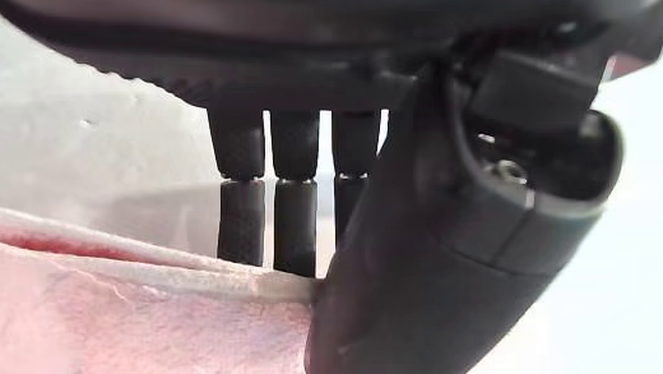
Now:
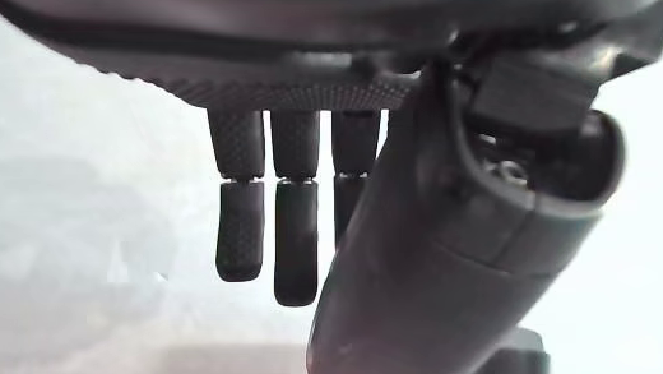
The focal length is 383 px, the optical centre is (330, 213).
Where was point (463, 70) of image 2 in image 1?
on the gripper
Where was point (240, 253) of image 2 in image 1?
on the gripper
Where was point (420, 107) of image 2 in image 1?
on the gripper
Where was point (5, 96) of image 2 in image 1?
out of view
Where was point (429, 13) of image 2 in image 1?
on the gripper
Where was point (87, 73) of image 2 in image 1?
on the gripper
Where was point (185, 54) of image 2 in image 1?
on the gripper
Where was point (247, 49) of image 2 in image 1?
on the gripper
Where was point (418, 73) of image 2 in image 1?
on the gripper
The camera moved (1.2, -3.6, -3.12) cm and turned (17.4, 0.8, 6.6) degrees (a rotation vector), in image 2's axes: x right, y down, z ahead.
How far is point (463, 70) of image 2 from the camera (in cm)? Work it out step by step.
Same point in image 1: it moves with the camera, so can't triangulate
Depth ~ 6.1 cm
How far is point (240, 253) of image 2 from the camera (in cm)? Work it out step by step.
Same point in image 1: it moves with the camera, so can't triangulate
Depth ~ 5.6 cm
